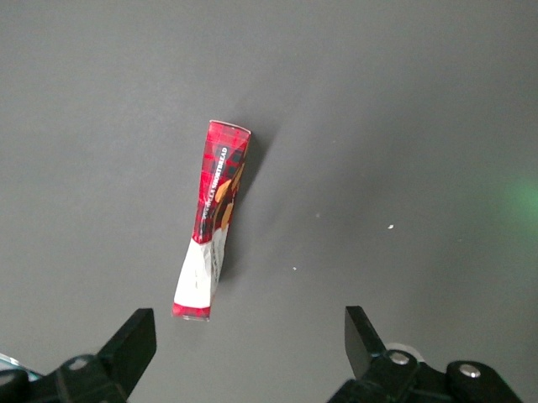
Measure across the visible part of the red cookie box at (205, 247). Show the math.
Actual span ≈ 21.4 cm
Edge pixels: (191, 319), (230, 124)
Span in pixels = √((230 - 191)² + (319 - 124)²) = 199 px
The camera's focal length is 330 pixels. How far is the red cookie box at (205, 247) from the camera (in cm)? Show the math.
Depth = focal length · actual span / span in pixels = 330 · 21.4 / 199 = 35.5 cm
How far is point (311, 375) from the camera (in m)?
0.512
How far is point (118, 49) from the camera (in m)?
0.382
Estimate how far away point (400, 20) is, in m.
0.409
